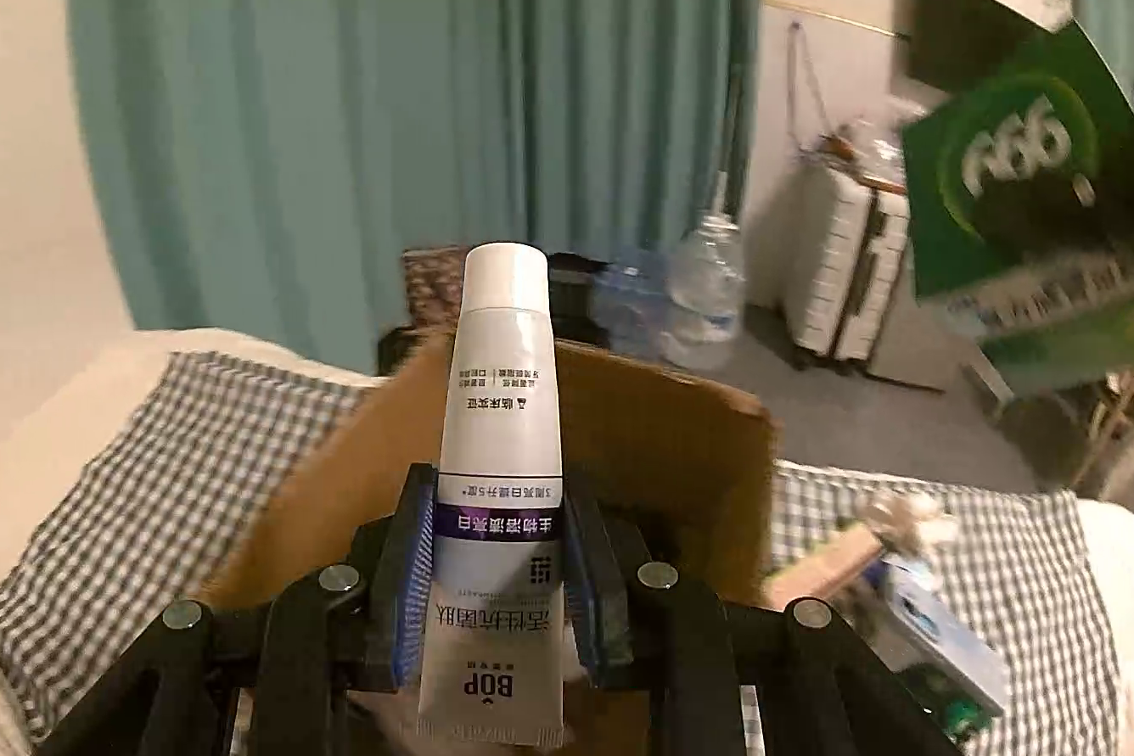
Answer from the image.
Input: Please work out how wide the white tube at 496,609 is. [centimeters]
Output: About 2.6 centimeters.
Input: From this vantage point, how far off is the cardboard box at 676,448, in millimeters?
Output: About 315 millimeters.
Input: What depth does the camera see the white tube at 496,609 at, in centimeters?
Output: About 9.7 centimeters.
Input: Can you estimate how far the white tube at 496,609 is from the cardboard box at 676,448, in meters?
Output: About 0.247 meters.
